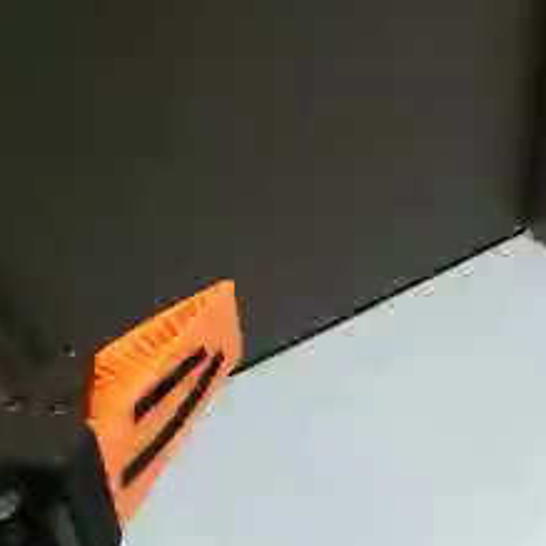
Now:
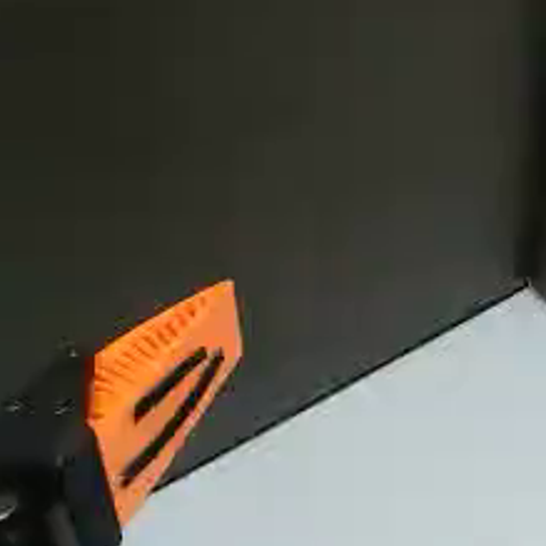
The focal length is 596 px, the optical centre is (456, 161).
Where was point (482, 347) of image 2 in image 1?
[484, 281]
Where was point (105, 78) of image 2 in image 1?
[173, 5]
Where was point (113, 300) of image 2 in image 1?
[167, 209]
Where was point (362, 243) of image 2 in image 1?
[378, 175]
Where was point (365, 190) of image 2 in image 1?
[381, 124]
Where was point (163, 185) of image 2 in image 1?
[213, 105]
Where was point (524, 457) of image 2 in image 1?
[522, 370]
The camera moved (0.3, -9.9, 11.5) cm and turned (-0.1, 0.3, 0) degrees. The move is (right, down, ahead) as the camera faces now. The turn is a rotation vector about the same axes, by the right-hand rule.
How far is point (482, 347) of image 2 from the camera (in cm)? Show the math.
In image 1: (484, 281)
Lens distortion: small
With the camera's turn undone = (484, 281) rotated by (0.1, -0.3, 0) degrees = (481, 280)
Parallax in y = 280 - 347 = -67 px
Pixels from centre = 280 - 161 = 119 px
Depth = (focal length * move down - pixels from centre * move ahead) / parallax = (596 * (-9.9) - 119 * 11.5) / (-67) = (-5900.4 - 1368.5) / (-67) = -7268.9 / (-67) = 108.5 cm
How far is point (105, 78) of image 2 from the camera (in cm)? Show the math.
In image 1: (173, 5)
Lens distortion: small
With the camera's turn undone = (173, 5) rotated by (0.1, -0.3, 0) degrees = (169, 3)
Parallax in y = 3 - 78 = -75 px
Pixels from centre = 3 - 161 = -158 px
Depth = (focal length * move down - pixels from centre * move ahead) / parallax = (596 * (-9.9) - (-158) * 11.5) / (-75) = (-5900.4 - (-1817)) / (-75) = -4083.4 / (-75) = 54.4 cm
